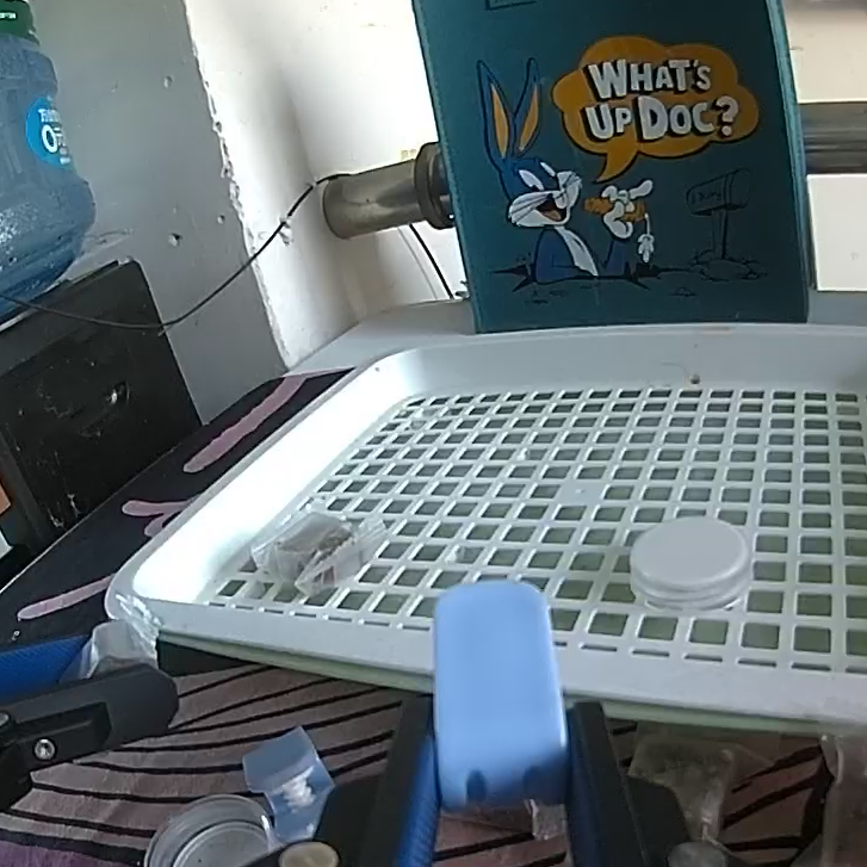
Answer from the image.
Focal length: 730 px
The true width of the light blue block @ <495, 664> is 2.0 cm.
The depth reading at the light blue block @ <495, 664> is 11.6 cm.
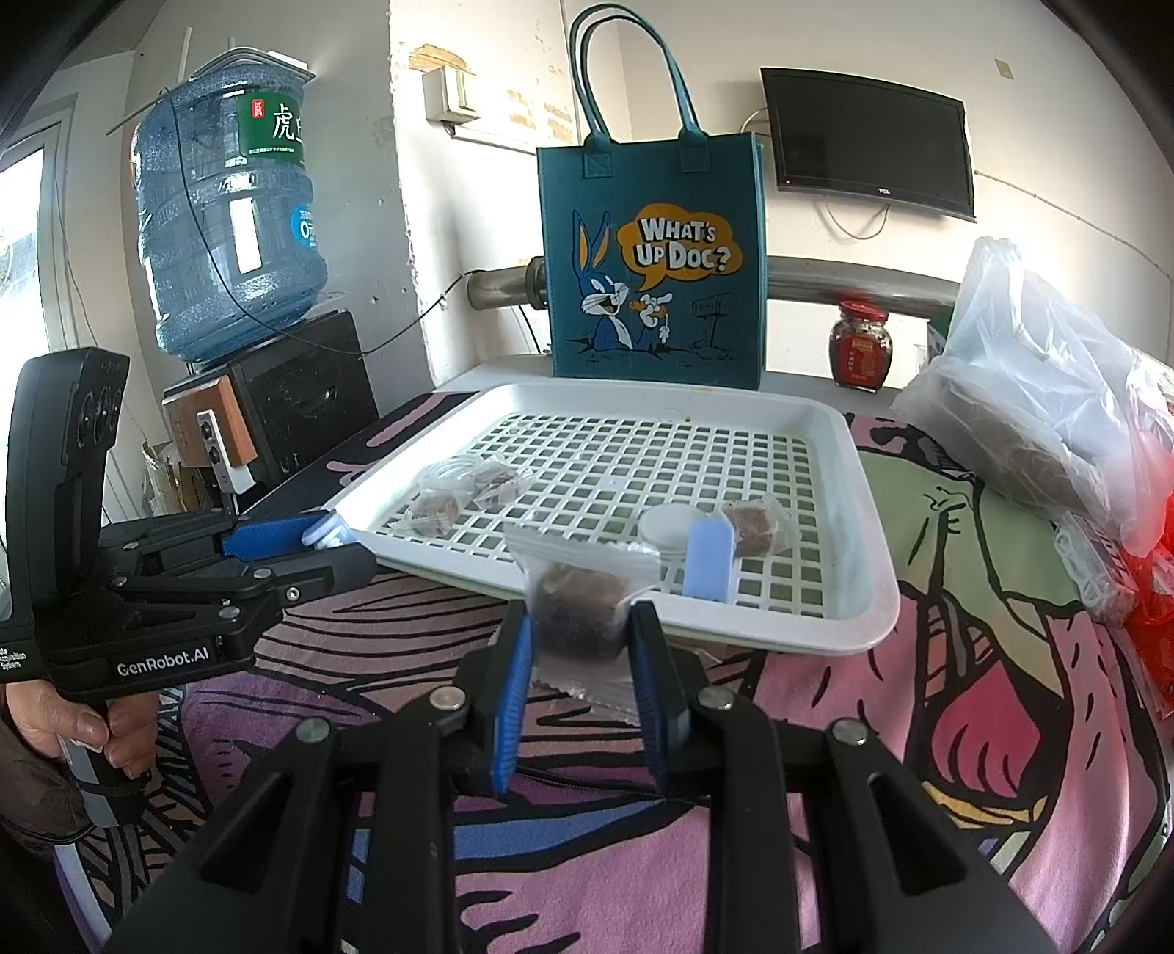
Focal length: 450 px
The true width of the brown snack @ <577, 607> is 2.5 cm.
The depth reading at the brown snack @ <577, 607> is 11.0 cm.
